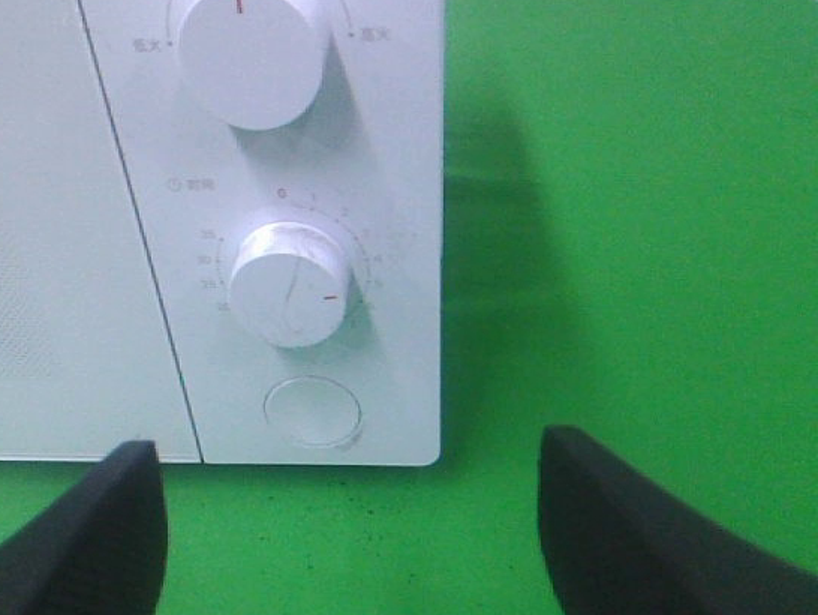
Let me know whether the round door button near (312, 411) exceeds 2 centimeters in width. yes
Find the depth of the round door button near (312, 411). 27.4 centimeters
